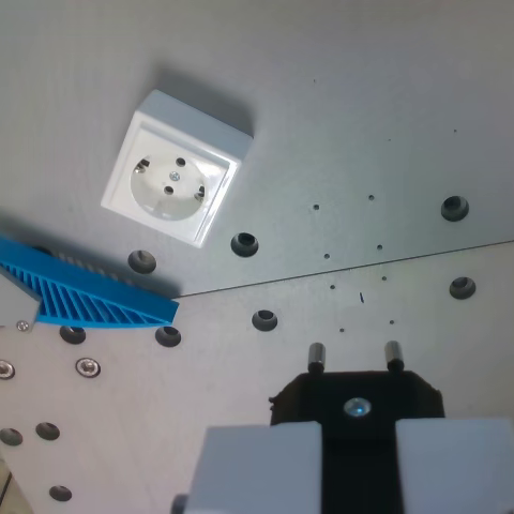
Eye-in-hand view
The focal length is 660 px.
The span of the square white plastic socket from edge to edge is 5.8 cm.
The square white plastic socket appears at a camera distance of 37.0 cm.
